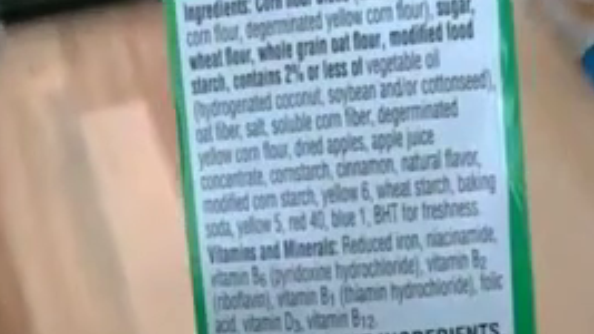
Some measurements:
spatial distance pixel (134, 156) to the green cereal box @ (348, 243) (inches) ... 15.4
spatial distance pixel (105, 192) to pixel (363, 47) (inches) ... 14.8
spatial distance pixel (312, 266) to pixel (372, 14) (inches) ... 1.2
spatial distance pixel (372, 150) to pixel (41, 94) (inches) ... 17.8
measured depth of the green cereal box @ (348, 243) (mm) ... 83
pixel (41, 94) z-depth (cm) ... 49.4
